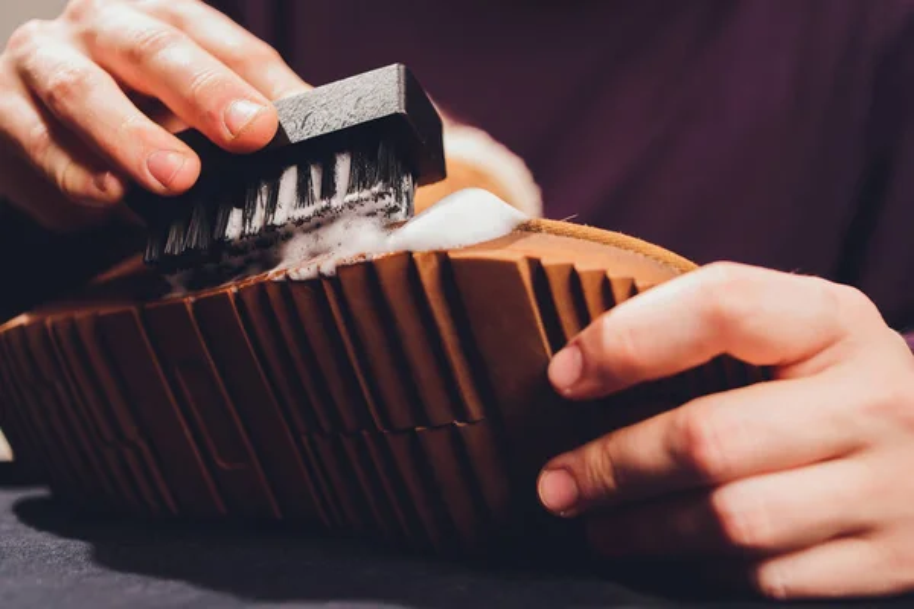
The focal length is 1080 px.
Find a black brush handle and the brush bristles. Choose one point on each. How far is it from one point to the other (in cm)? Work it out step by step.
Black brush handle: pixel (328, 131), depth ≈ 28.0 cm
Brush bristles: pixel (281, 206), depth ≈ 27.7 cm
Difference across the image ≈ 2.3 cm
Depth difference = 28.0 − 27.7 = 0.3 cm
Distance = √(difference across the image² + depth difference²) = √(2.3² + 0.3²) = 2.3 cm
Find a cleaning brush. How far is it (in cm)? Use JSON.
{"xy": [300, 177], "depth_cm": 28.4}
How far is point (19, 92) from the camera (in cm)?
31.9
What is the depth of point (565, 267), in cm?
22.1
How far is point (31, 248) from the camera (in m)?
0.335
